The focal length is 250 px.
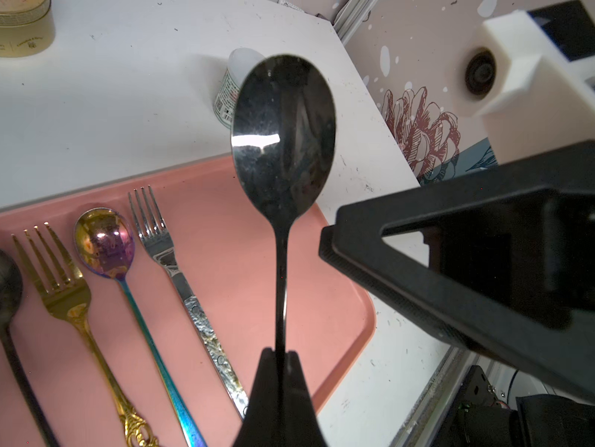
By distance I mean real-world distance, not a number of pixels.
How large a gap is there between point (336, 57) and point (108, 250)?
603 millimetres

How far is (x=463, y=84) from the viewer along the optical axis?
0.121m

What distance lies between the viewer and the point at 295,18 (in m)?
0.549

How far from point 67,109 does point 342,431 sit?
0.412 metres

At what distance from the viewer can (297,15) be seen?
0.558m

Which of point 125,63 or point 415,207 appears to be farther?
point 125,63

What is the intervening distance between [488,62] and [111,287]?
0.900 feet

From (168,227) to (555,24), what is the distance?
27.4 centimetres

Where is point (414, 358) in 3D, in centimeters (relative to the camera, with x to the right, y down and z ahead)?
(16.6, 18.1, 37.4)

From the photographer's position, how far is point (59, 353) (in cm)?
16.8

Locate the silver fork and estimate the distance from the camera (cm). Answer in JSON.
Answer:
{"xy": [176, 271], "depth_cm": 22.9}

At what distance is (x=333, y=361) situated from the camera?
0.963ft

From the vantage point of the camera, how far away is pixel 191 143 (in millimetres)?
289

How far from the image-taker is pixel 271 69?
0.284ft

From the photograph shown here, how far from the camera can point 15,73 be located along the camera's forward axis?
21.0 centimetres

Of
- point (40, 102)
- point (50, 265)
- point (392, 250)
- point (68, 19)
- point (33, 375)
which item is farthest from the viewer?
point (68, 19)

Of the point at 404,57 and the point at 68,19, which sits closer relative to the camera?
the point at 68,19

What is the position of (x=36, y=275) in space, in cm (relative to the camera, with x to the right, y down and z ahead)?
(-19.3, 3.6, 17.3)

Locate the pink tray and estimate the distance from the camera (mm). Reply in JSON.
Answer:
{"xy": [334, 310], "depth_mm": 320}

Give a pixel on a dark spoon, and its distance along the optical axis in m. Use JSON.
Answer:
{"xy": [282, 128], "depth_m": 0.089}
